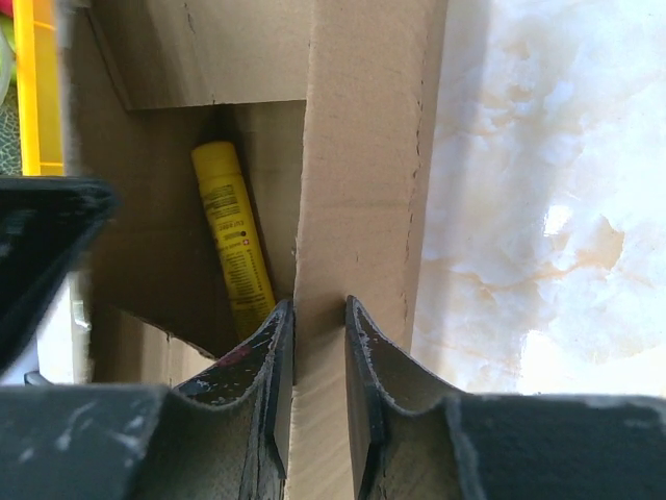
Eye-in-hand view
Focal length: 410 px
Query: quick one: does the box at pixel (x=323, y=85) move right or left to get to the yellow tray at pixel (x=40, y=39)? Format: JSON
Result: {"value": "left"}
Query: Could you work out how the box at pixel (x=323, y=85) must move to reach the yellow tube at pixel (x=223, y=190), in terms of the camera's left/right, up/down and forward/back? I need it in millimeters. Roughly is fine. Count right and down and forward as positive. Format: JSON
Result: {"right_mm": -59, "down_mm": 12, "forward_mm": 113}
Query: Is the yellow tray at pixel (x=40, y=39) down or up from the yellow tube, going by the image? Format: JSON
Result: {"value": "up"}
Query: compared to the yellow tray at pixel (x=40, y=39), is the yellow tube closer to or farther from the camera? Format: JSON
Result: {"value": "closer"}
